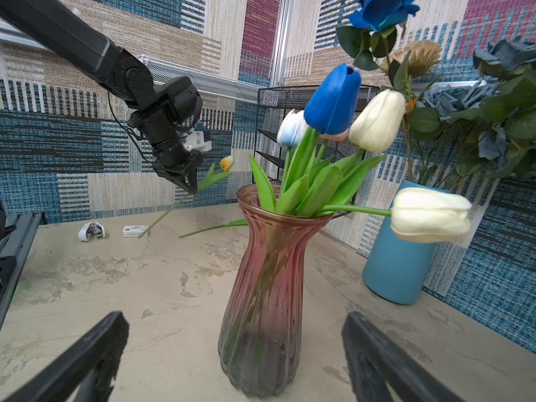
To center the pink vase at (259,338) on the tool axis, the gripper moves 1 inch to the right and 6 inches down.
The gripper-frame move from the fingertips to the white tulip at (429,215) is 5 inches to the right, 0 inches up and 3 inches forward.
Ignoring sideways offset, the pink vase at (259,338) is ahead of the fingertips along the gripper's pointing direction by 4 inches.
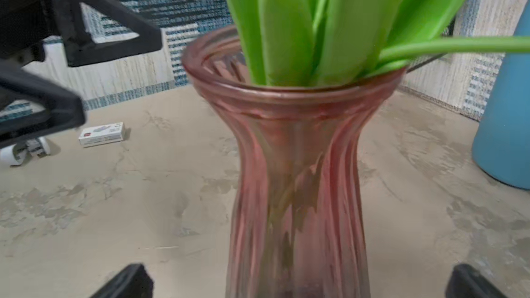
To center the pink vase at (299,297) on the tool axis, the gripper moves 0 inches to the right and 3 inches down.
Ignoring sideways offset, the blue vase at (529,126) is ahead of the fingertips along the gripper's pointing direction by 9 inches.
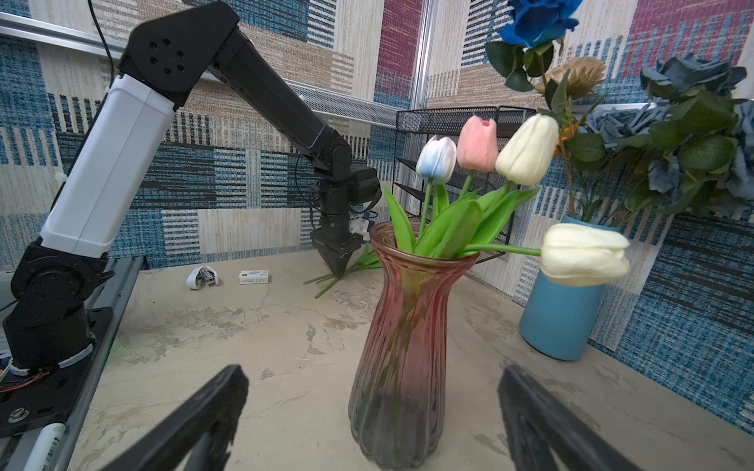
To center the pink vase at (396,404) on the tool axis, the gripper moves 1 inch to the right and 6 inches down.
Ignoring sideways offset, the pink tulip at (477,141) is ahead of the fingertips along the gripper's pointing direction by 7 inches.
